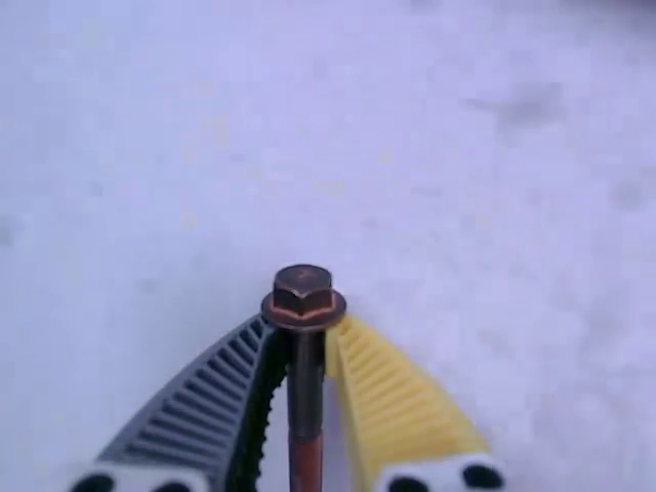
Estimate the camera's range to point (101, 432).
Approximately 6.5 in
Which of point (359, 220) or point (120, 240) is the shorter distance from the camera?
Point (359, 220)
Depth estimate for point (510, 303), please.
Approximately 4.8 in
which is nearer, point (92, 342) or point (203, 202)
Point (203, 202)
How far is point (313, 124) from me, looking through this camera?
Approximately 4.8 in
